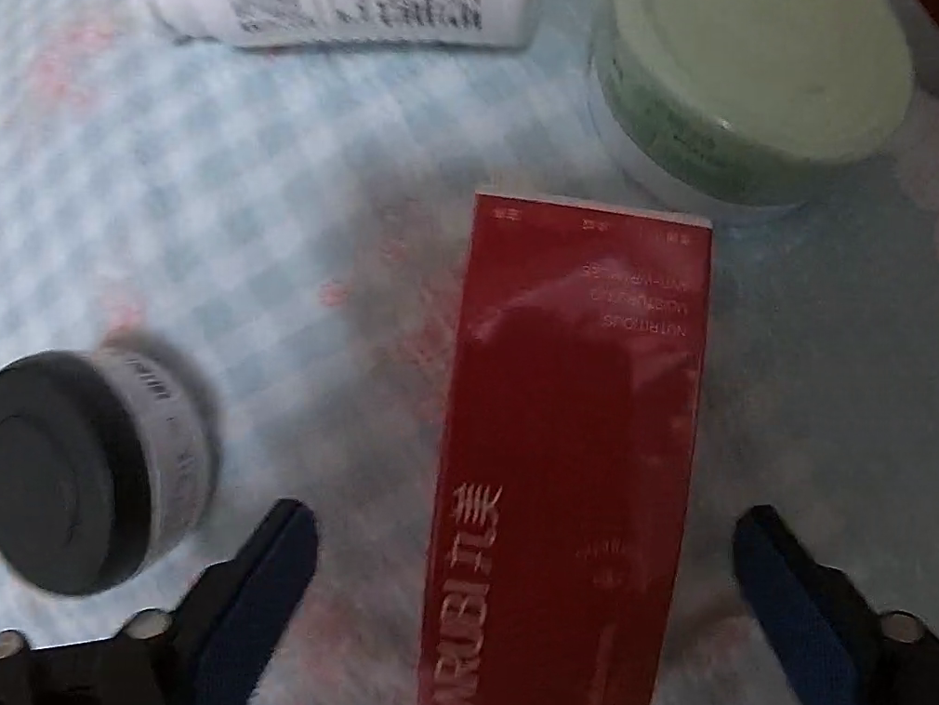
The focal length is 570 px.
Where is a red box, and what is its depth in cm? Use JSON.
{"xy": [565, 462], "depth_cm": 8.8}
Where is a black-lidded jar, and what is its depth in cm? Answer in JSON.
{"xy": [90, 458], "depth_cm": 8.0}
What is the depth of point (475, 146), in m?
0.115
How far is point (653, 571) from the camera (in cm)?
8.7
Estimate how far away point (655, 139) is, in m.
0.104
